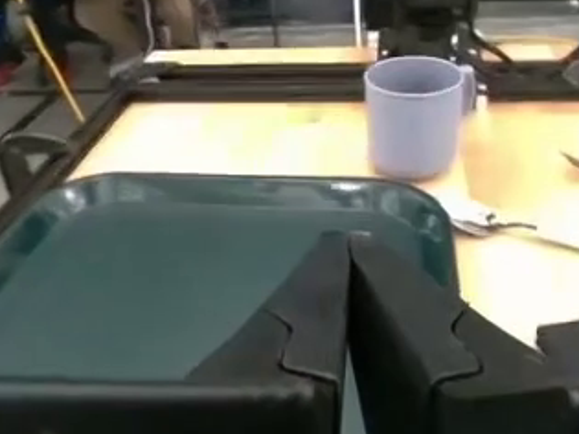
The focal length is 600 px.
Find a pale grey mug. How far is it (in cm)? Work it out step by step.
Location: (403, 146)
Edge pixels: (368, 117), (462, 117)
Span in the image = 462 - 368 = 94 px
True span ≈ 8.1 cm
Distance from the camera = focal length * true span / span in the image = 600 * 8.1 / 94 = 51.7 cm
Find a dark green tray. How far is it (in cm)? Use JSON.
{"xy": [142, 262], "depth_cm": 46.3}
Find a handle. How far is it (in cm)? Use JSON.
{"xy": [19, 146], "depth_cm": 60.2}
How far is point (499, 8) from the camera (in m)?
0.92
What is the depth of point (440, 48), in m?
0.66
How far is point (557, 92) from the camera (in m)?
0.65
